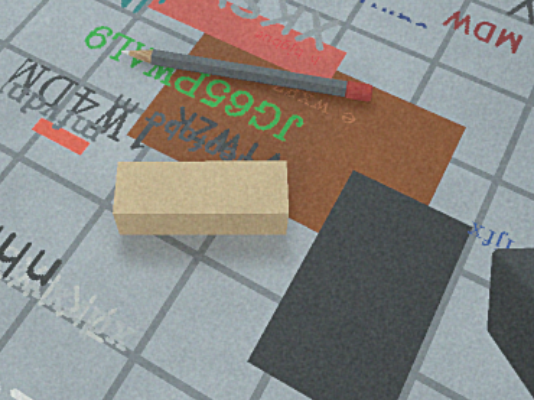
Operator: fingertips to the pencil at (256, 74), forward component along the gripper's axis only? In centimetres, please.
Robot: Approx. 29.0cm.
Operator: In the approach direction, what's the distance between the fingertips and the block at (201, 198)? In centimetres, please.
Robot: Approx. 22.0cm.
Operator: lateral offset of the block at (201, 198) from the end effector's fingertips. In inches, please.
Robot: 0.6in left.
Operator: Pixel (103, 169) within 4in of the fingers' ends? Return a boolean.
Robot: False
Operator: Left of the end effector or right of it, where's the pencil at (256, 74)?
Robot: Right.
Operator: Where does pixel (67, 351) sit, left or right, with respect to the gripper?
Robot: Left.
